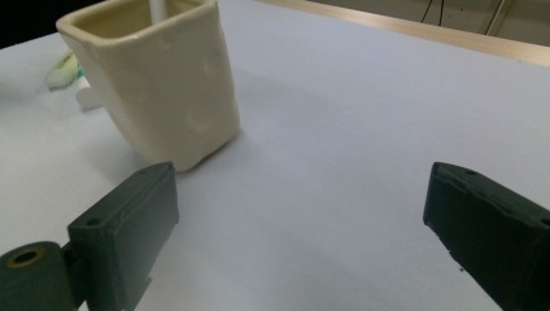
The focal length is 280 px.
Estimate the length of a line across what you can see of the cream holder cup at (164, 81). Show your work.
Physical size: about 8.6 cm
Endpoints: (99, 95), (230, 67)
Size in pixels = sqrt((230 - 99)^2 + (95 - 67)^2) = 134 px
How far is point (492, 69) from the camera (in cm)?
28.9
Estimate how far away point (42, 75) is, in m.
0.357
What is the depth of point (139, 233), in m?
0.071
